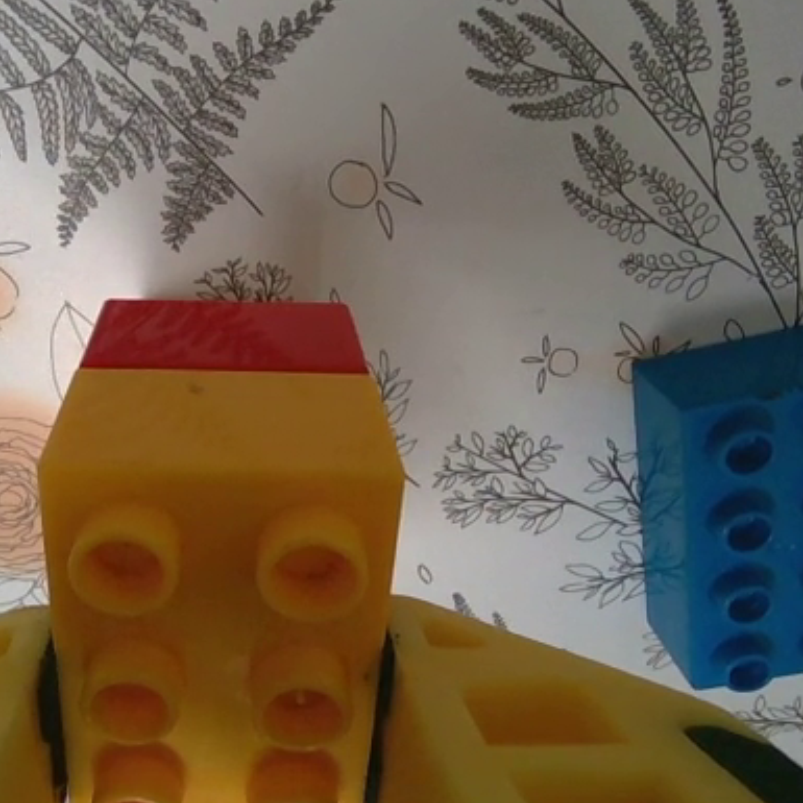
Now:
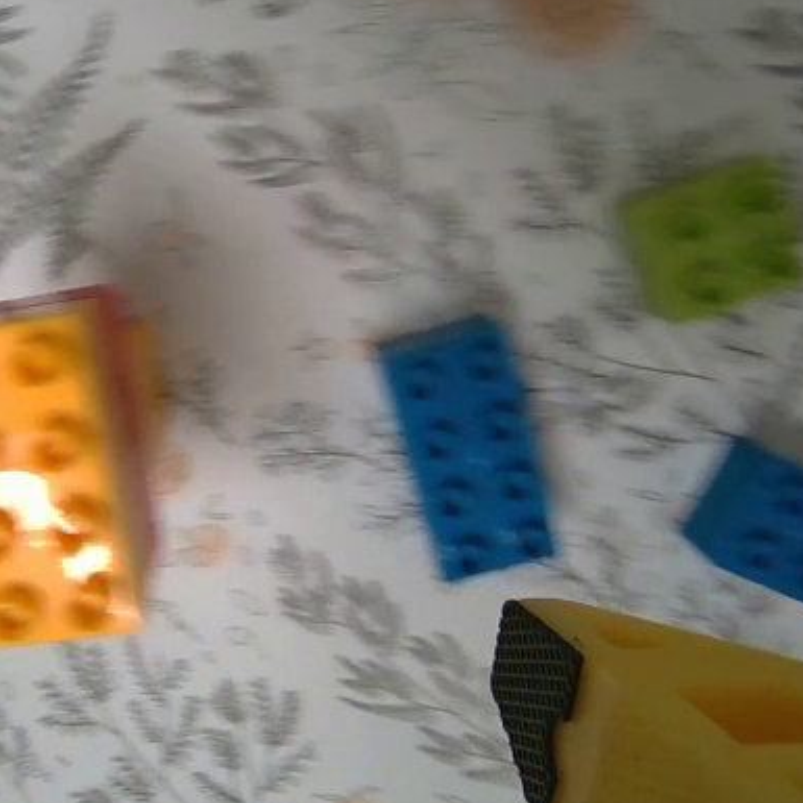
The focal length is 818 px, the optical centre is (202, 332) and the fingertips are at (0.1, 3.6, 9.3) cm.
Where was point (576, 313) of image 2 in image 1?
out of view
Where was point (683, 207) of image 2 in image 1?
out of view
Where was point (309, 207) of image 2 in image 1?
[589, 154]
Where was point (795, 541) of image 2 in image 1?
out of view
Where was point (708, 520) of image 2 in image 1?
out of view
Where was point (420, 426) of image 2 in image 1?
[718, 497]
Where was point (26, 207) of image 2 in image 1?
[135, 125]
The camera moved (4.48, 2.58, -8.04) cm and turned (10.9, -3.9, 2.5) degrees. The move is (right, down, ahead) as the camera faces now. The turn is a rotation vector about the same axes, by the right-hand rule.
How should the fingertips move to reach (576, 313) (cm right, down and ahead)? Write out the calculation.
In image 1: out of view, so can't triangulate
Depth ≈ 21.4 cm
Right of the camera = (x - centre x) · depth / focal length = (576 - 202) · 21.4 / 818 = 9.8 cm
Down from the camera = (y - centre y) · depth / focal length = (313 - 332) · 21.4 / 818 = -0.5 cm
Offset = (right, down, depth) - fingertips = (9.8, -0.5, 21.4) - (0.1, 3.6, 9.3) = (9.7, -4.1, 12.1) cm
Would closing now pinch that exact spot? no
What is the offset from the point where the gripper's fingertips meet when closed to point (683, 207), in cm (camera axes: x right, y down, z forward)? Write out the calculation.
In image 1: out of view, so can't triangulate
Depth ≈ 18.7 cm
Right of the camera = (x - centre x) · depth / focal length = (683 - 202) · 18.7 / 818 = 11.0 cm
Down from the camera = (y - centre y) · depth / focal length = (207 - 332) · 18.7 / 818 = -2.9 cm
Offset = (right, down, depth) - fingertips = (11.0, -2.9, 18.7) - (0.1, 3.6, 9.3) = (10.9, -6.5, 9.4) cm
Would closing now pinch that exact spot? no
